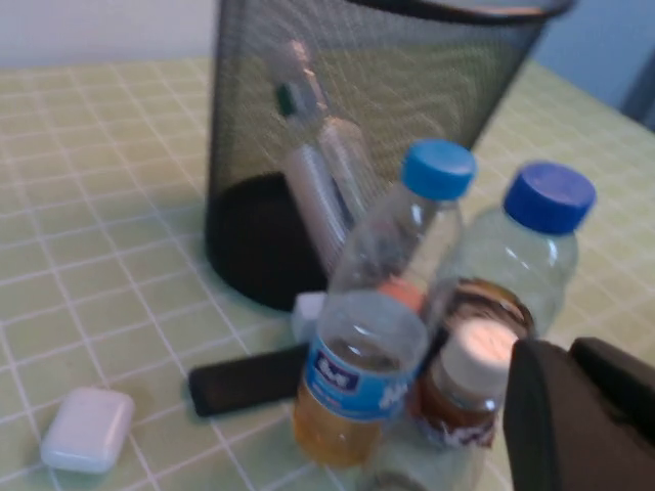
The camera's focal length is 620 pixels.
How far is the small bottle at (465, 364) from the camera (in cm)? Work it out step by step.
Real size ≈ 6.6 cm
Endpoints: (444, 445), (478, 319)
Size in the image = √((478 − 444)² + (445 − 319)²) = 131 px
Distance = focal length × real size / size in the image = 620 × 6.6 / 131 = 31.2 cm
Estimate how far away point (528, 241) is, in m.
0.29
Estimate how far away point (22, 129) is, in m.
0.60
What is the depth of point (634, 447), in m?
0.07
